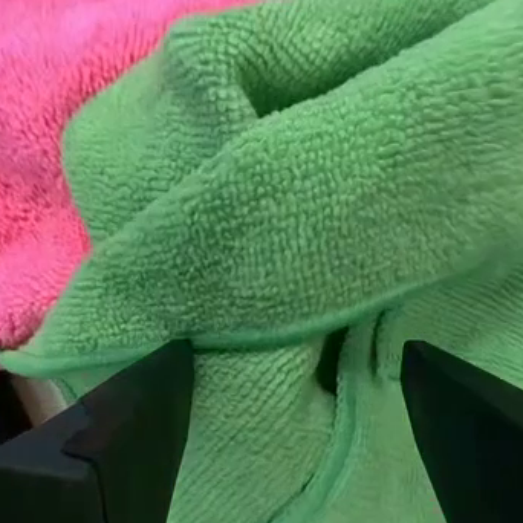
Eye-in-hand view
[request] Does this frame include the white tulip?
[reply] No
